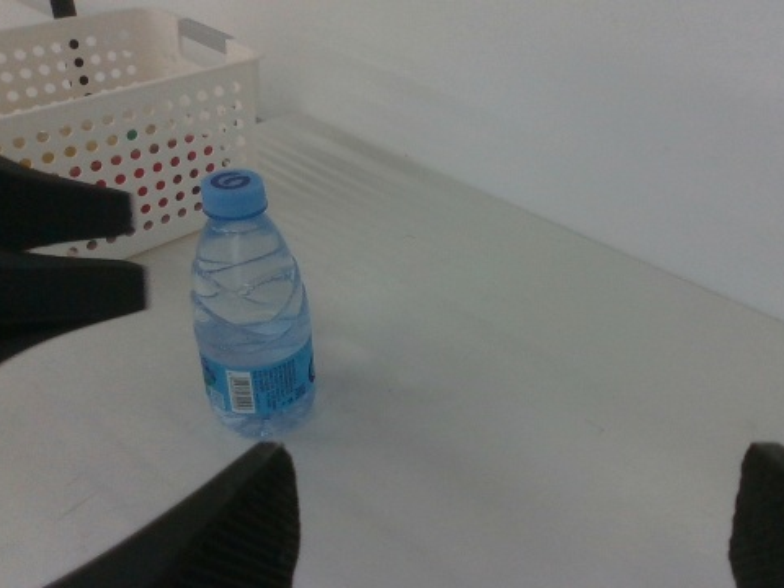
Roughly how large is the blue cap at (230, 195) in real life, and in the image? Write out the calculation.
Real size ~ 3.1 cm
Endpoints: (201, 195), (263, 195)
Apparent size = 263 - 201 = 62 px
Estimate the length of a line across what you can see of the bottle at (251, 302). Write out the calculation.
Real size ~ 6.2 cm
Endpoints: (194, 308), (306, 298)
Apparent size = sqrt((306 - 194)**2 + (308 - 298)**2) = 112 px
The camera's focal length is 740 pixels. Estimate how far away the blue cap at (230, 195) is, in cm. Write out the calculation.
Depth = focal length * real size / apparent size = 740 * 3.1 / 62 = 37.0 cm
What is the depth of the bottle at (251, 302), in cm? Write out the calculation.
Depth = focal length * real size / apparent size = 740 * 6.2 / 112 = 41.0 cm
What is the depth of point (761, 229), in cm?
59.7
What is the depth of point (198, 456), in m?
0.450
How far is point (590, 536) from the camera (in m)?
0.426
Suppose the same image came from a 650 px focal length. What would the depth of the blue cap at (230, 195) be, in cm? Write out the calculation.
Depth = focal length * real size / apparent size = 650 * 3.1 / 62 = 32.5 cm
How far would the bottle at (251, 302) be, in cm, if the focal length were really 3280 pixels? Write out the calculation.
Depth = focal length * real size / apparent size = 3280 * 6.2 / 112 = 181.6 cm
